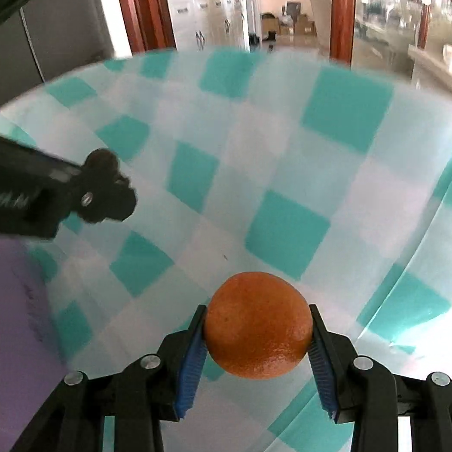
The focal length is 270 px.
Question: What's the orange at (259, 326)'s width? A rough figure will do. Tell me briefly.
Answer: Around 43mm across.

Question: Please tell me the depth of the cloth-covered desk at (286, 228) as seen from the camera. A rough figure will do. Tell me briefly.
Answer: Roughly 214mm.

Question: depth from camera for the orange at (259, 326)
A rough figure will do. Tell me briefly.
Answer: 95mm from the camera.

